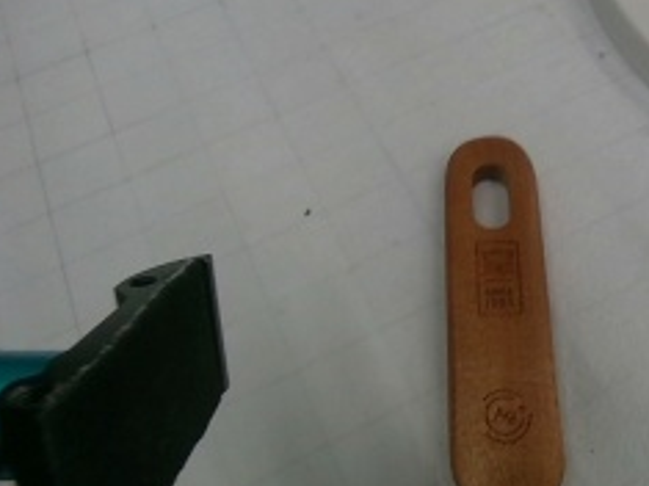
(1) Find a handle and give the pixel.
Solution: x=501, y=288
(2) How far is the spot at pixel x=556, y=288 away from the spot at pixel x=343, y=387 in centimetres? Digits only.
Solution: 5.8
